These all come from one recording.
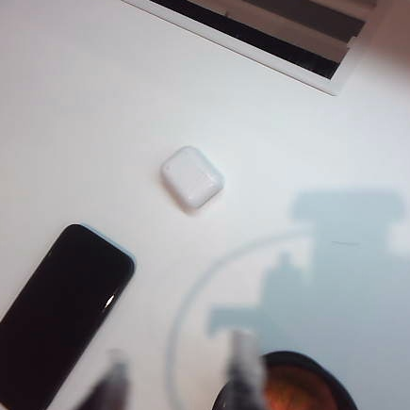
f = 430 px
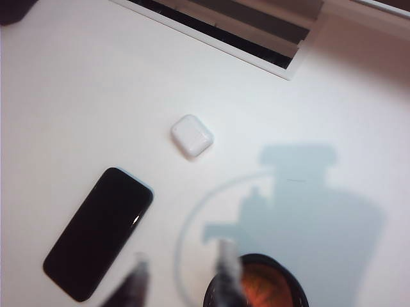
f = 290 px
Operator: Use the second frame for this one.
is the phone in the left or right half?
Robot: left
